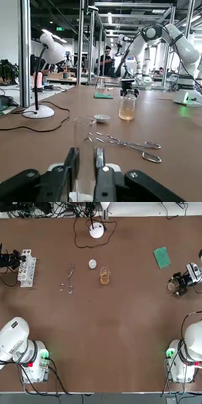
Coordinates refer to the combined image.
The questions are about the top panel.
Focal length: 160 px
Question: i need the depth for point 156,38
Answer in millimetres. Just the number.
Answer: 1195

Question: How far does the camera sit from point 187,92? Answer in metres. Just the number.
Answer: 1.194

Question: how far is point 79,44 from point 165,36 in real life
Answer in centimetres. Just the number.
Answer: 105.2

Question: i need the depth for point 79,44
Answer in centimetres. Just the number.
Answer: 193.4

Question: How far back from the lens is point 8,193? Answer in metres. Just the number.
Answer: 0.085

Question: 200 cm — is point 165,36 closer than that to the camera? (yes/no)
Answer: Yes.

